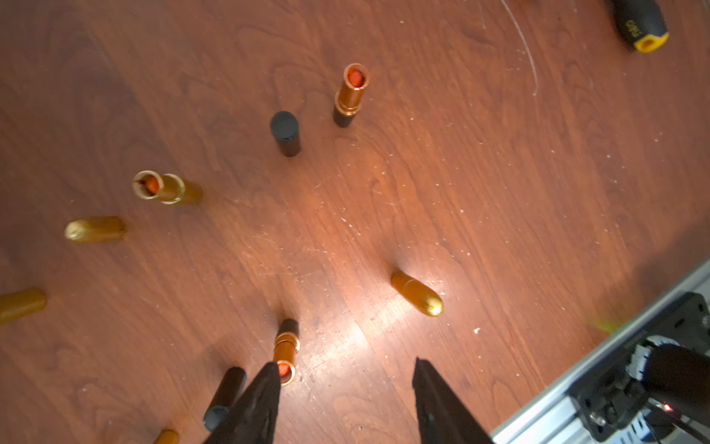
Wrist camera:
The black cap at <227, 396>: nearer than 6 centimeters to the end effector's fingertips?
nope

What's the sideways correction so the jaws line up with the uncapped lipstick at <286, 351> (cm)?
left by 4.8 centimeters

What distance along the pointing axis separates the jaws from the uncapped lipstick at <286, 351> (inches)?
roughly 2.6 inches

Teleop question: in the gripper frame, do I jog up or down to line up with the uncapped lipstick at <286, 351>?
down

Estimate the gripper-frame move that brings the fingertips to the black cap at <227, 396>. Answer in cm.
left by 9.4 centimeters, down by 10.7 centimeters and forward by 5.4 centimeters

